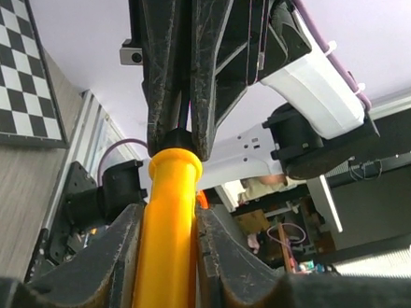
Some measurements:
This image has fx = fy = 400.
**How far is the screwdriver at (168, 254) to the spot at (139, 26) in cm? A rough figure will do. Use a full sentence.**
The actual distance between the screwdriver at (168, 254) and the spot at (139, 26) is close to 14 cm.

**How far is the spot at (9, 290) to the spot at (218, 106) in cm? A rough figure will do. Use a full sentence.**
The actual distance between the spot at (9, 290) and the spot at (218, 106) is close to 16 cm.

**How far is the spot at (20, 148) to the spot at (112, 266) in cm? A rough figure will do. Use a full sentence.**
The actual distance between the spot at (20, 148) and the spot at (112, 266) is close to 55 cm.

**How far is the spot at (343, 199) to the spot at (57, 62) in cm? A rough figure will do. Use a full sentence.**
The actual distance between the spot at (343, 199) and the spot at (57, 62) is close to 443 cm.

